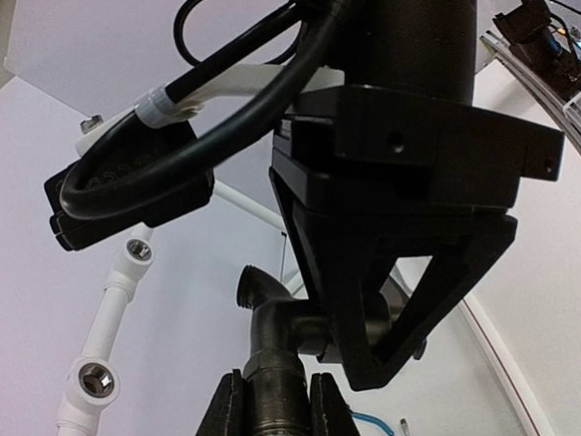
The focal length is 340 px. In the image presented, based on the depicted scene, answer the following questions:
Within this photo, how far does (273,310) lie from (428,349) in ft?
1.290

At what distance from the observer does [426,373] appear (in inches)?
15.83

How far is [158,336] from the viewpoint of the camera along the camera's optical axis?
24.76 inches

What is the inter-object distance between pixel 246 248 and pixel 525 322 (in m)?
0.711

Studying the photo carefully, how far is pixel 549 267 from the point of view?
1.053 feet

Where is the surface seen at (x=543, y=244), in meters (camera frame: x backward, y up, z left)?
(-0.340, -0.034, -0.315)

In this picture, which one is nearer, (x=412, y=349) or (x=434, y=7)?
(x=434, y=7)

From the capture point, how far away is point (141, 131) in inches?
3.05

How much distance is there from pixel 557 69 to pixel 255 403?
60.0 cm

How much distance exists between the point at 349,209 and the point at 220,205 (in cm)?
88.2

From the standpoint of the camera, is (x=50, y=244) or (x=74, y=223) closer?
(x=74, y=223)

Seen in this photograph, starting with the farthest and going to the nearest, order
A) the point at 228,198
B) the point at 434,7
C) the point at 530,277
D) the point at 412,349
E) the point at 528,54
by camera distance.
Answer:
the point at 228,198
the point at 528,54
the point at 530,277
the point at 412,349
the point at 434,7

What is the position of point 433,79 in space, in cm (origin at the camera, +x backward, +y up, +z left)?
(-7.7, 3.5, -3.7)

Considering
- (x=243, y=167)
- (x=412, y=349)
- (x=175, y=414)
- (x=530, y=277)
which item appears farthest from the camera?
(x=243, y=167)

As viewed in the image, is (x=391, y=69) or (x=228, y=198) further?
(x=228, y=198)

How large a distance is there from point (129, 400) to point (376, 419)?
17.20 inches

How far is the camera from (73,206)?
2.68 inches

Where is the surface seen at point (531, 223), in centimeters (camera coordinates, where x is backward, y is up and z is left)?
(-36.8, -0.8, -31.6)

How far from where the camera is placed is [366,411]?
448 millimetres

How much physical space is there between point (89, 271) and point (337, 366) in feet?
1.690

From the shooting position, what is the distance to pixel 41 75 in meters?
0.684

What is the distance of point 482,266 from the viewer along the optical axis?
9.2 centimetres

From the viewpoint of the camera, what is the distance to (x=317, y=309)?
117mm
